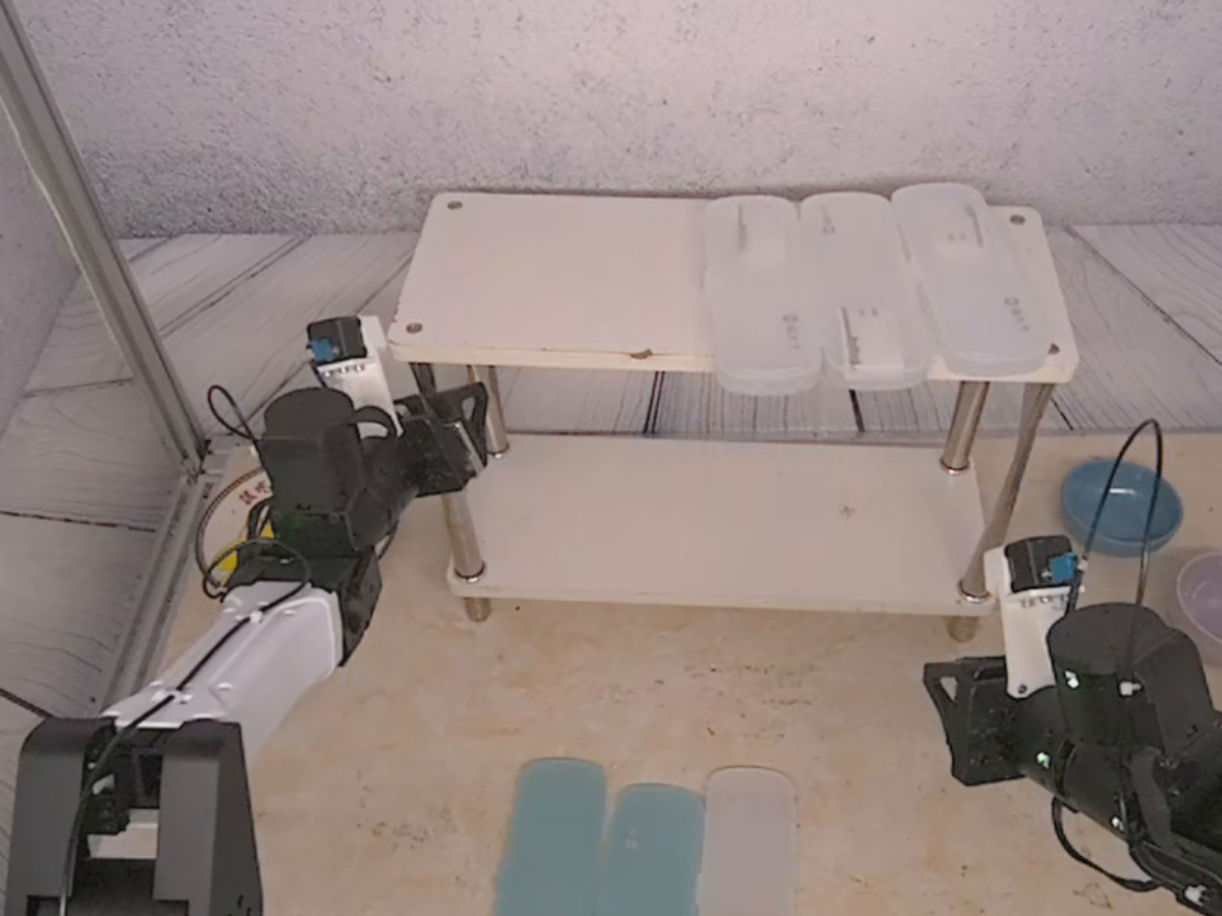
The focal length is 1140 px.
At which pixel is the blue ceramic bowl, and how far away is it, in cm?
(1112, 506), 113.2 cm
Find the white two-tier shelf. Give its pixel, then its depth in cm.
(589, 433), 127.6 cm
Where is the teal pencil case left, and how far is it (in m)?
(543, 915), 0.890 m
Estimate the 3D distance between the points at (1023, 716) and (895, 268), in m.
0.369
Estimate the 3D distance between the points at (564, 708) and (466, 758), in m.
0.097
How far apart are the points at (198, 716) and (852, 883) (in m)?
0.571
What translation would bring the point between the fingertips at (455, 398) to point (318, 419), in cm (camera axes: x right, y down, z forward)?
-4.9, 3.5, -20.1
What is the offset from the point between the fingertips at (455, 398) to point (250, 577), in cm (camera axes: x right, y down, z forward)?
-8.4, 13.4, -22.4
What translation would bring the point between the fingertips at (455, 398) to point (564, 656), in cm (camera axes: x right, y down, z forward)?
7.5, 22.5, 14.4
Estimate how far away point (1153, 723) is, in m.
0.544
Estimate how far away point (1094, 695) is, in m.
0.562
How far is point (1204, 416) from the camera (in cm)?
126.0
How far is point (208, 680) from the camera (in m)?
0.563
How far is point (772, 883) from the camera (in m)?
0.905
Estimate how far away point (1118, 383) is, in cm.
123.0
